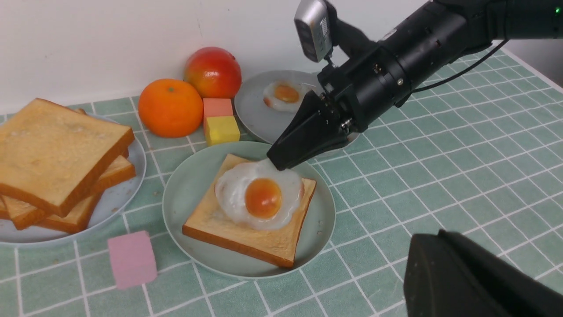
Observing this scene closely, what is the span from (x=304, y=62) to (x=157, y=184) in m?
0.33

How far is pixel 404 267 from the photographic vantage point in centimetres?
42.2

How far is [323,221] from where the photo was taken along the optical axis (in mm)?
437

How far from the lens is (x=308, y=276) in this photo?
39.4cm

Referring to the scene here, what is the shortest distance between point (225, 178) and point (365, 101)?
16.3 cm

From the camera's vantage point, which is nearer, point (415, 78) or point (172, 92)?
point (415, 78)

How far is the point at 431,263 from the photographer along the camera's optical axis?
98mm

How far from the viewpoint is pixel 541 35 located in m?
0.32

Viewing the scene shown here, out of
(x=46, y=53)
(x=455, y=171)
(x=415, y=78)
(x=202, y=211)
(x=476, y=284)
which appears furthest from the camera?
(x=455, y=171)

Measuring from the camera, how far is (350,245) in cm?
42.9

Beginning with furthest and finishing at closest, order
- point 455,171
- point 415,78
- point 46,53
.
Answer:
point 455,171, point 46,53, point 415,78

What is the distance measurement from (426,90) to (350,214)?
0.34 m

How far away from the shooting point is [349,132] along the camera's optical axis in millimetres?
350

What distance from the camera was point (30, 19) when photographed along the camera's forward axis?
43.5cm

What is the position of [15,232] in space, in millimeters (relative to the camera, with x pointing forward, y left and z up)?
(369, 249, -64)

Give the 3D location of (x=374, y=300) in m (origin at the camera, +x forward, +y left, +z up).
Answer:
(0.389, -0.089, -0.133)

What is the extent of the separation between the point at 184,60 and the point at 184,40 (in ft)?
0.10

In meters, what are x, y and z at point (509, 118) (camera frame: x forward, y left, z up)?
(0.669, -0.378, 0.075)

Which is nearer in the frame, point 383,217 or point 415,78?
point 415,78

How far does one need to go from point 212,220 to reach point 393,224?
0.21 metres

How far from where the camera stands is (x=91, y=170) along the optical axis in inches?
15.00

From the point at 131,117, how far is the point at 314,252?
30.0cm

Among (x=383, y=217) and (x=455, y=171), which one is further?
(x=455, y=171)
